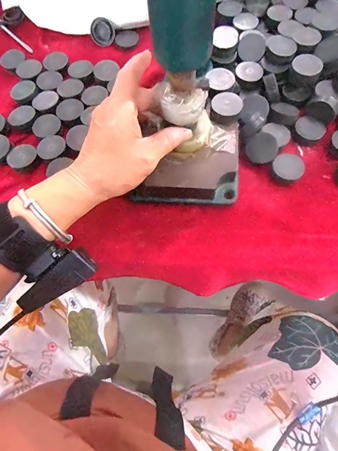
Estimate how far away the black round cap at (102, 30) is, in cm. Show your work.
Endpoints: (102, 17), (102, 47)
Real span ≈ 4.1 cm
Apparent span = 47 - 17 = 30 px
Focal length ≈ 290 px
Depth = focal length · real span / apparent span = 290 · 4.1 / 30 = 39.6 cm
